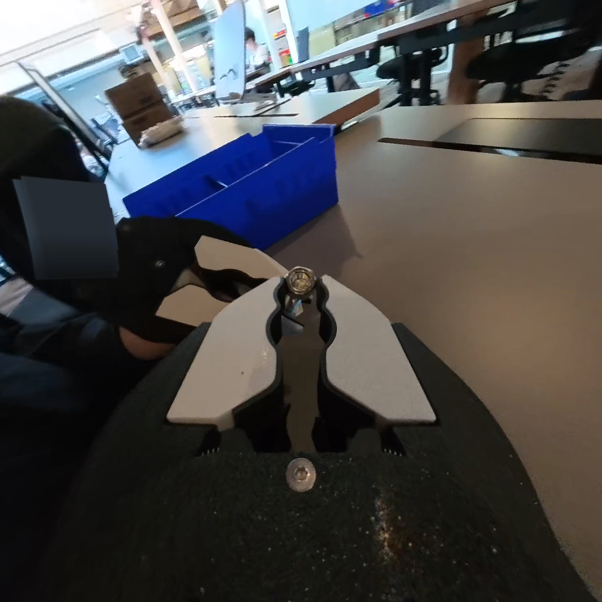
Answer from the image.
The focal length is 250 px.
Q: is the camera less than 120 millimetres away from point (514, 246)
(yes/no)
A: No.
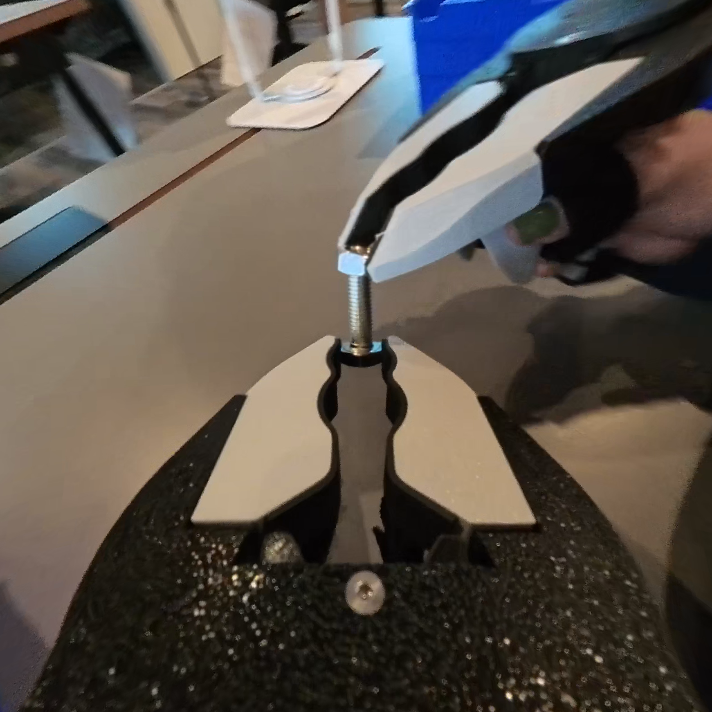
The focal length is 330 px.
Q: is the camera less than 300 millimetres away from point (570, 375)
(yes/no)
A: Yes.
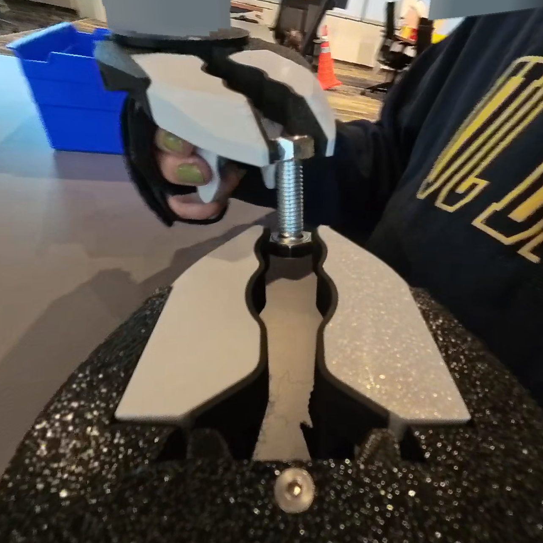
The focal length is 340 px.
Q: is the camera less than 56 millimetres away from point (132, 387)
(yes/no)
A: No.
